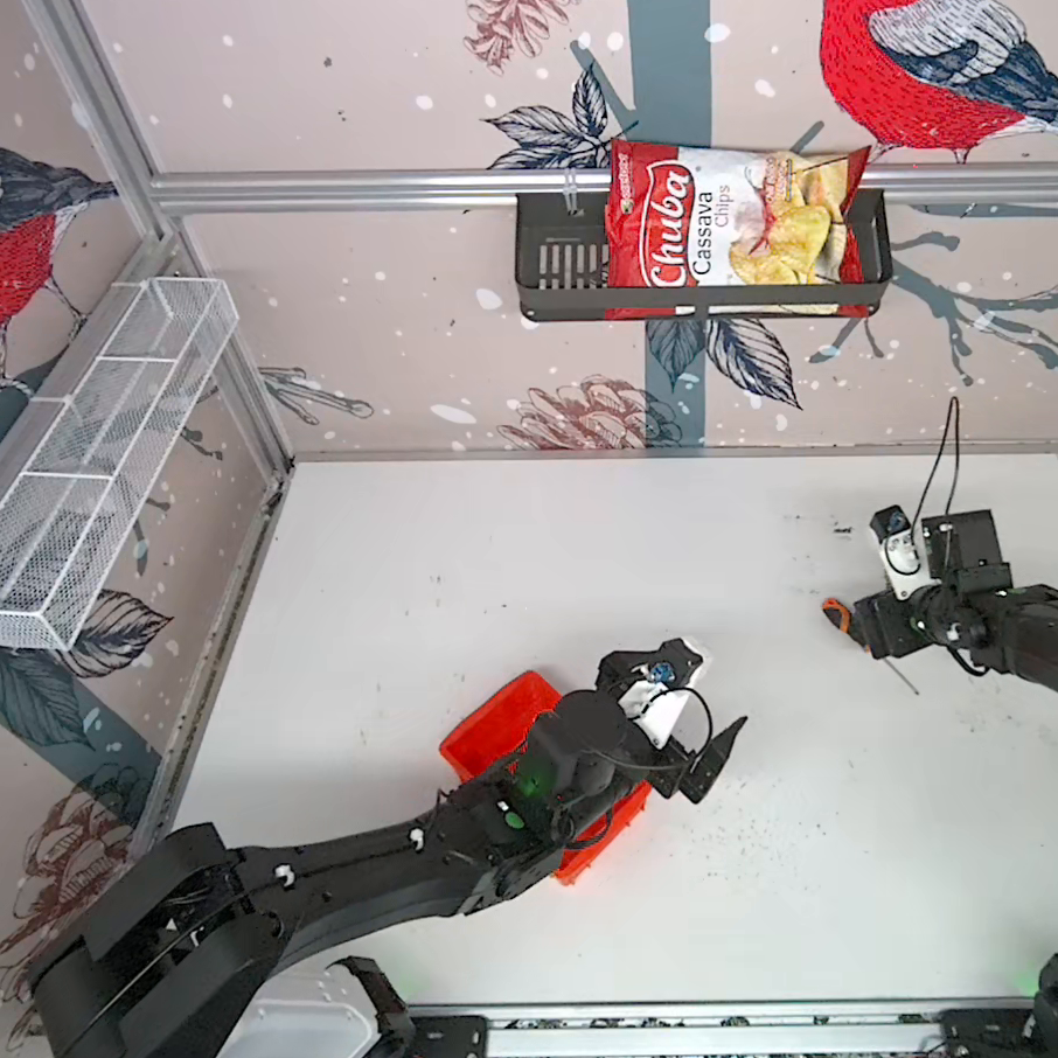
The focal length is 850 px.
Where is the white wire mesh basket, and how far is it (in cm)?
(27, 580), 70.7 cm
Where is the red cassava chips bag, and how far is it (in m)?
(681, 216), 0.893 m
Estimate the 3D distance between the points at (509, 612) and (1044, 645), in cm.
63.3
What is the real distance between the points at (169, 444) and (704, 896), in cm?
68.4
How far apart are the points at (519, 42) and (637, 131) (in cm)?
15.1
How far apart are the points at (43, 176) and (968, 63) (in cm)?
92.5
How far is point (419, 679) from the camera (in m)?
1.002
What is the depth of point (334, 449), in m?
1.262
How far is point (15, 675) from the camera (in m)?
0.770
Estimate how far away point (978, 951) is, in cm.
81.4
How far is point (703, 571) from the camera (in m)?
1.091
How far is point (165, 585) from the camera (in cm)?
100.3
